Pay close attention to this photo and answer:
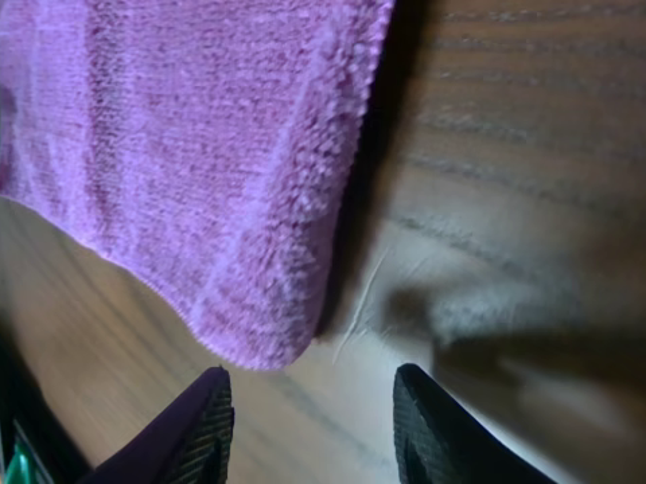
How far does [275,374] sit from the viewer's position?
0.134 metres

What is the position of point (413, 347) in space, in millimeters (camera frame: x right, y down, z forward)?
(21, 24, 101)

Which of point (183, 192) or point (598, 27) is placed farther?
point (183, 192)

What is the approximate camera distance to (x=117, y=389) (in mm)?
220

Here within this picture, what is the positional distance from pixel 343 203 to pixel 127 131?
107mm

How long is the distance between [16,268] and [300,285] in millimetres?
310

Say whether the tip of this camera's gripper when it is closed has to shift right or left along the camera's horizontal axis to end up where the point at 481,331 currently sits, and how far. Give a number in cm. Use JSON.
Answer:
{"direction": "right", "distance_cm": 3.6}

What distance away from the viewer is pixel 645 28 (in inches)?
2.62

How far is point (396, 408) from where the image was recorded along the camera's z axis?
9.3 cm

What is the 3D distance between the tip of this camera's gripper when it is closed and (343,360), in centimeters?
2.2

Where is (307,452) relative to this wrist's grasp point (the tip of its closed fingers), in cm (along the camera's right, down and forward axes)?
(-0.1, 2.8, 3.5)

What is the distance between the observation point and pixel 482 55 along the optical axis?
0.082 meters

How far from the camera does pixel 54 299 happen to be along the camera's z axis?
26.6 centimetres

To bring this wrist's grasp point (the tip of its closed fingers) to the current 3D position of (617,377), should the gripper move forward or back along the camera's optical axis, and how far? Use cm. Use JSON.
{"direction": "back", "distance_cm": 1.9}

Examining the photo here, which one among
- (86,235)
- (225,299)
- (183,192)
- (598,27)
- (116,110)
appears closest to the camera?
(598,27)

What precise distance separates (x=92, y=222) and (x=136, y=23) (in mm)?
89

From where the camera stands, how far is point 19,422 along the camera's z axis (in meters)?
0.309

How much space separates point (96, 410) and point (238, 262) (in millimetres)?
199

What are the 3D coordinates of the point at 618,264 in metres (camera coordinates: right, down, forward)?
(0.048, 0.004, 0.073)

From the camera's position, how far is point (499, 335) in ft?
0.287

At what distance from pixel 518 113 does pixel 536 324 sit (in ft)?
0.128

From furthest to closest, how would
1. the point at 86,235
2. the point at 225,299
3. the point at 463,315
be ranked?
1. the point at 86,235
2. the point at 225,299
3. the point at 463,315

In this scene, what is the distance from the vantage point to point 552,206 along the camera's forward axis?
7.8 centimetres

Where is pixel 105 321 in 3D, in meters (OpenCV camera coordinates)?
(-0.111, 0.041, 0.217)

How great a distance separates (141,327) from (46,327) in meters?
0.144

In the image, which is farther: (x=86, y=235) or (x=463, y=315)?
(x=86, y=235)
